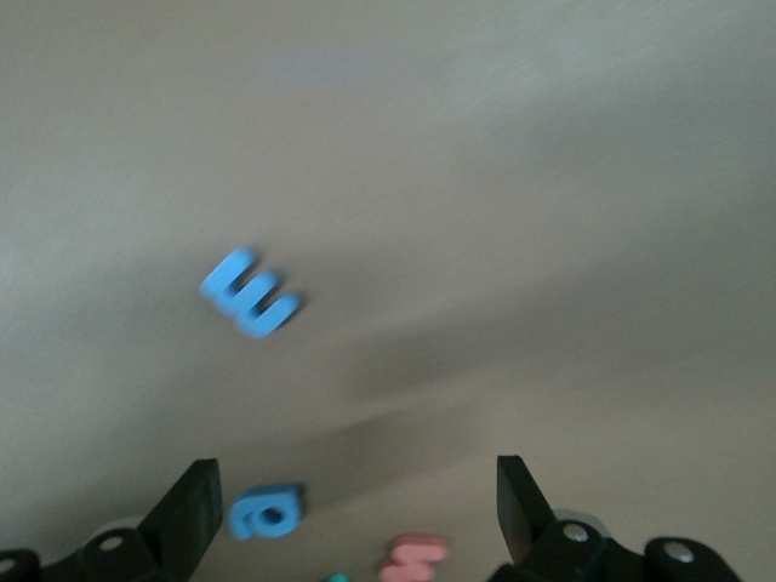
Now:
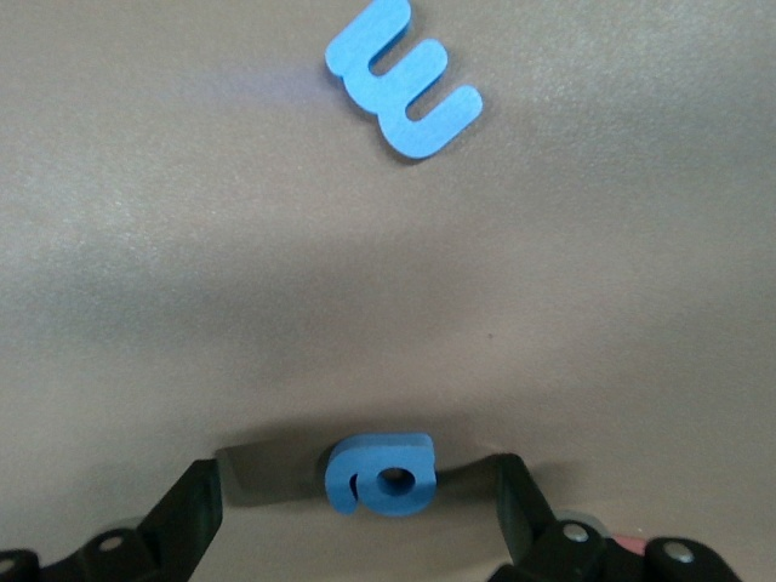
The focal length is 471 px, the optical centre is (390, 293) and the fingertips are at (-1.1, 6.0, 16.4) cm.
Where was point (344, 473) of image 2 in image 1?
[242, 512]
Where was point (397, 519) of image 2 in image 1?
[275, 539]
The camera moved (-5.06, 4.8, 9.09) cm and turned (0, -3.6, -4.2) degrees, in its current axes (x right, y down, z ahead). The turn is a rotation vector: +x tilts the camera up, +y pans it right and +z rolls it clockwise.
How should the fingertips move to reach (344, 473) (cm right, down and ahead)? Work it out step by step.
In image 1: (242, 512)
Lens distortion: small
Corrected for the turn = (242, 512) rotated by (0, 3.6, 4.2) degrees = (259, 498)
Disparity in x = 259 − 344 = -85 px
Pixels from centre = 259 − 390 = -131 px
Depth = (focal length × move right − pixels from centre × move ahead) ÷ disparity = (471 × (-5.06) − (-131) × 9.09) ÷ (-85) = (-2383.26 − (-1190.79)) ÷ (-85) = -1192.47 ÷ (-85) = 14.0 cm
Right of the camera = (x − centre x) × depth ÷ focal length = (344 − 390) × 14.0 ÷ 471 = -1.4 cm
Down from the camera = (y − centre y) × depth ÷ focal length = (473 − 293) × 14.0 ÷ 471 = 5.4 cm
From the fingertips = (right, down, depth) − fingertips = (-1.4, 5.4, 14.0) − (-1.1, 6.0, 16.4) = (-0.3, -0.6, -2.4) cm
Between the fingers? yes
